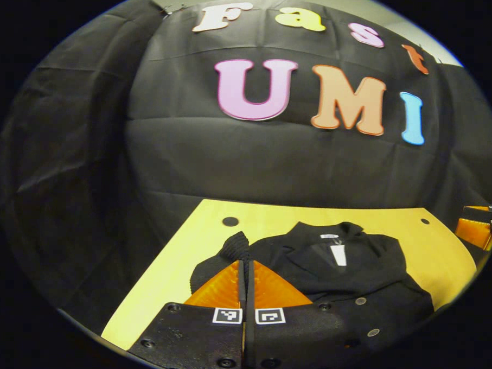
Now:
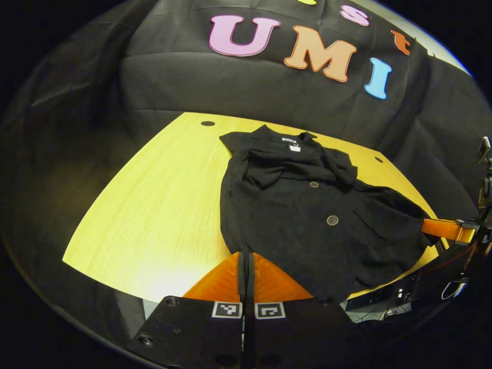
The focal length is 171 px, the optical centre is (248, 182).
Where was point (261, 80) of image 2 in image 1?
[288, 152]
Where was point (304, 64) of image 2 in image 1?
[335, 121]
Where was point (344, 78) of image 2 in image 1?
[380, 130]
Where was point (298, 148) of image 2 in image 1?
[342, 249]
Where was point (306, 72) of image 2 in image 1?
[339, 132]
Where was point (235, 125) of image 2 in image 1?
[264, 222]
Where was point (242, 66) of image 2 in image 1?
[263, 134]
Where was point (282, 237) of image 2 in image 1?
out of view
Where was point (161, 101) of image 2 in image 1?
[176, 183]
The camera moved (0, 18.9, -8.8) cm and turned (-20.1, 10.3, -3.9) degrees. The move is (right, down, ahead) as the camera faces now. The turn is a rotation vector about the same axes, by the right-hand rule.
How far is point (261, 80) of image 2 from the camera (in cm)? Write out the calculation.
In image 1: (288, 152)
Lens distortion: too large to triangulate
Estimated depth ≈ 63.3 cm
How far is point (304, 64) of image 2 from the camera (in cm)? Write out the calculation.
In image 1: (335, 121)
Lens distortion: too large to triangulate
Estimated depth ≈ 56.6 cm
